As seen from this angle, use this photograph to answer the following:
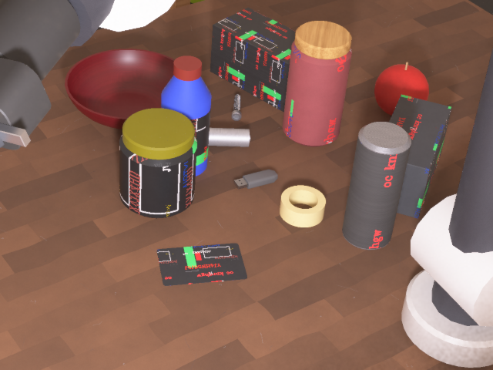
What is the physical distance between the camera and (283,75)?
1260 mm

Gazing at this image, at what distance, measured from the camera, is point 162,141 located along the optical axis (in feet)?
3.496

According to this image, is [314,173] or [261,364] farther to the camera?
[314,173]

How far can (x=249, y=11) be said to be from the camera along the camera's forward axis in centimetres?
133.6

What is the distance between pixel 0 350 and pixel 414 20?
0.811m

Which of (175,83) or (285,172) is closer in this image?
(175,83)

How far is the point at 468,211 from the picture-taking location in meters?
0.905

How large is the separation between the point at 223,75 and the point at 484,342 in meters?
0.533

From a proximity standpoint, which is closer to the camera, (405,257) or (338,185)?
(405,257)

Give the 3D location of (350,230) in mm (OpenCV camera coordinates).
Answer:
(109, 47, 1092)

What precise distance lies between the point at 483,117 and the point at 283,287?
0.295 meters

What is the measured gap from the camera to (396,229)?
3.709ft

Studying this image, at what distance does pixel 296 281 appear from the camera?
3.462 feet

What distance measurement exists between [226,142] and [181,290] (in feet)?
0.792

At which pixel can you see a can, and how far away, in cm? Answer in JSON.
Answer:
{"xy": [376, 185], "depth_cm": 104.2}

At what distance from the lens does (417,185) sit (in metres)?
1.121

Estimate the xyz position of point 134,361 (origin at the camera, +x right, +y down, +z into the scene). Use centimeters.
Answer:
(-10.3, 16.2, 95.7)

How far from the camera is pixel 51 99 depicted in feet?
4.180
